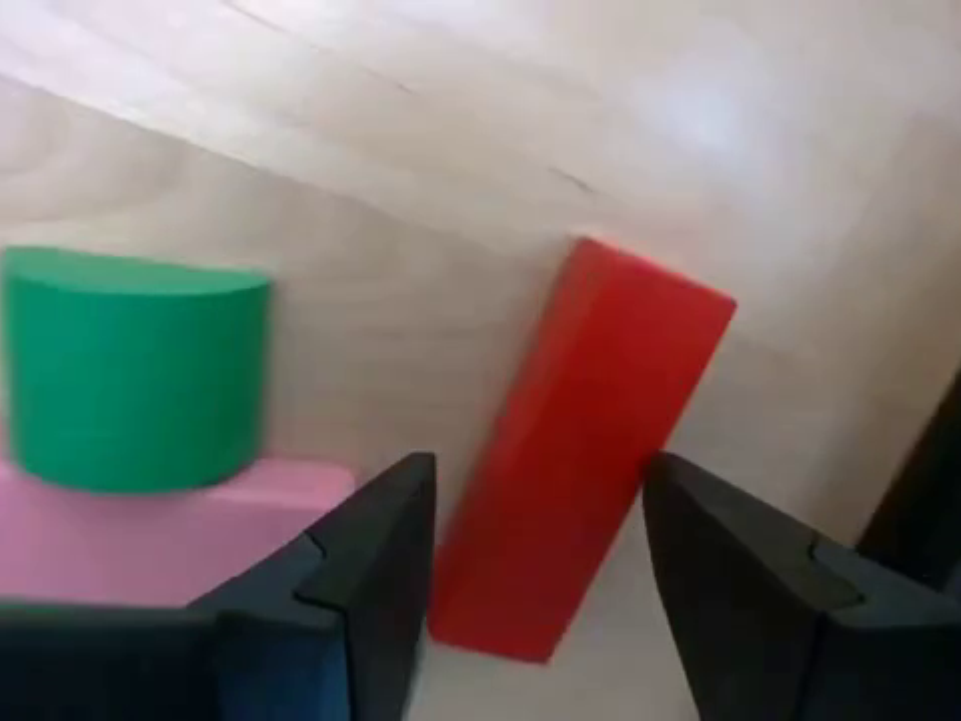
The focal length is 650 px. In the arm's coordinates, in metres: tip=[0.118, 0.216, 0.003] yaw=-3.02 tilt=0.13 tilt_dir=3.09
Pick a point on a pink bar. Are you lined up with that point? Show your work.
Pink bar: pixel (55, 525)
Spot straight below the gripper: (538, 463)
Offset right in the image ≈ -0.080 m
Offset up in the image ≈ -0.006 m
Image right, in the arm's axes = (cos(yaw), sin(yaw)) = (cos(-3.02), sin(-3.02)) = (-0.993, -0.121)
Image up, in the arm's axes = (-sin(yaw), cos(yaw)) = (0.121, -0.993)
Move = offset right · image right + offset up · image up = -0.080 · (-0.993, -0.121) + (-0.006) · (0.121, -0.993) = (0.079, 0.016) m
Target = tip + move = (0.118, 0.216) + (0.079, 0.016) = (0.197, 0.232) m
Distance to move = √(0.079² + 0.016²) = 0.081 m
Lined up (within 0.02 m)? 0.081 ≥ 0.02, so no
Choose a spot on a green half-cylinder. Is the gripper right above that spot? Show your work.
Green half-cylinder: pixel (135, 369)
Spot straight below the gripper: (538, 463)
Offset right in the image ≈ -0.062 m
Offset up in the image ≈ 0.022 m
Image right, in the arm's axes = (cos(yaw), sin(yaw)) = (cos(-3.02), sin(-3.02)) = (-0.993, -0.121)
Image up, in the arm's axes = (-sin(yaw), cos(yaw)) = (0.121, -0.993)
Move = offset right · image right + offset up · image up = -0.062 · (-0.993, -0.121) + 0.022 · (0.121, -0.993) = (0.064, -0.014) m
Target = tip + move = (0.118, 0.216) + (0.064, -0.014) = (0.182, 0.202) m
Distance to move = √(0.064² + (-0.014)²) = 0.066 m
Lined up (within 0.02 m)? 0.066 ≥ 0.02, so no
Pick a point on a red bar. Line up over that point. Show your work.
Red bar: pixel (579, 441)
Spot straight below the gripper: (538, 463)
Offset right in the image ≈ 0.008 m
Offset up in the image ≈ 0.004 m
Image right, in the arm's axes = (cos(yaw), sin(yaw)) = (cos(-3.02), sin(-3.02)) = (-0.993, -0.121)
Image up, in the arm's axes = (-sin(yaw), cos(yaw)) = (0.121, -0.993)
Move = offset right · image right + offset up · image up = 0.008 · (-0.993, -0.121) + 0.004 · (0.121, -0.993) = (-0.007, -0.005) m
Target = tip + move = (0.118, 0.216) + (-0.007, -0.005) = (0.111, 0.211) m
Distance to move = √((-0.007)² + (-0.005)²) = 0.009 m
Lined up already (within 0.02 m)? 0.009 < 0.02, so yes
